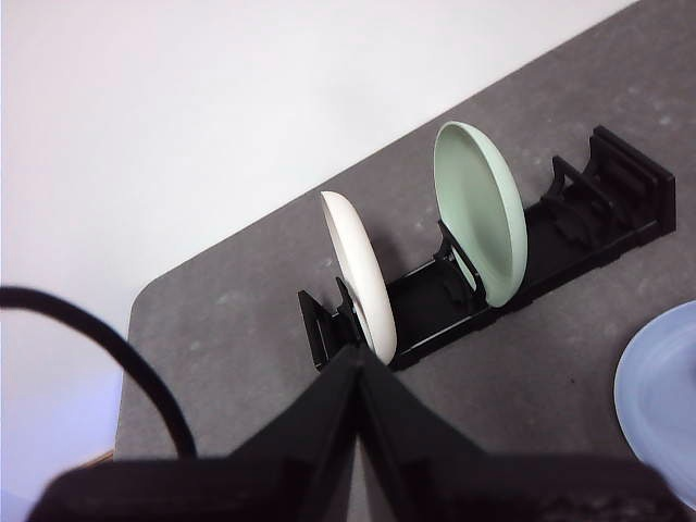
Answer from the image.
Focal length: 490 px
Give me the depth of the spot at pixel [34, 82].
67.4 centimeters
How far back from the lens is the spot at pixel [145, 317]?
85.8 centimeters
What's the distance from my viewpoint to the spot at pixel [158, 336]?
80.5 centimeters
